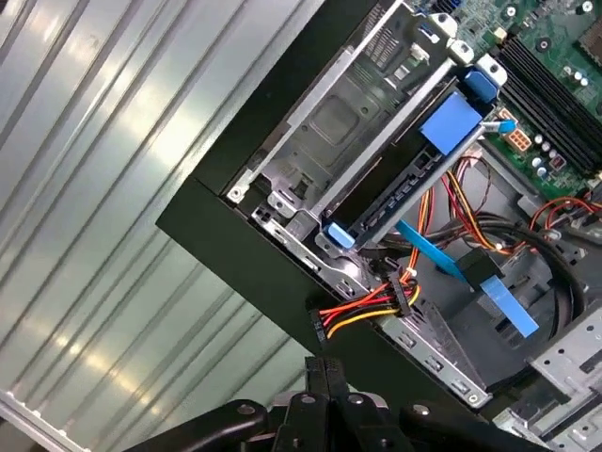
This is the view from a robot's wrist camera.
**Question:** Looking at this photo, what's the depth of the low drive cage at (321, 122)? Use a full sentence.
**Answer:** The distance from the camera to the low drive cage at (321, 122) is 34.5 centimeters.

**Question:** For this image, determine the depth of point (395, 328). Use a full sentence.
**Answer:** Seen from the camera, point (395, 328) lies at a depth of 20.9 centimeters.

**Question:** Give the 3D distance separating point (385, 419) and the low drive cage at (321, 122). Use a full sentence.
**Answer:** Point (385, 419) and the low drive cage at (321, 122) sit about 28.8 centimeters from each other.

